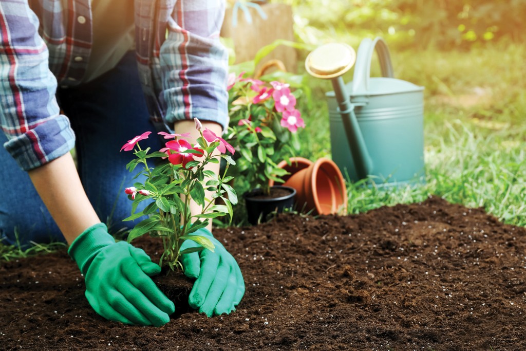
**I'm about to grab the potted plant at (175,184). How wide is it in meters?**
0.18 m.

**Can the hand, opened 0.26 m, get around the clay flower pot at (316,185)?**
Yes.

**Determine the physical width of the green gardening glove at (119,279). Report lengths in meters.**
0.12 m.

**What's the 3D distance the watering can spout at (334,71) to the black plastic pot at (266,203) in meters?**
0.31 m.

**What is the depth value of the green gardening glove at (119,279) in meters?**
1.27 m.

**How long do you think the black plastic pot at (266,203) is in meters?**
0.10 m.

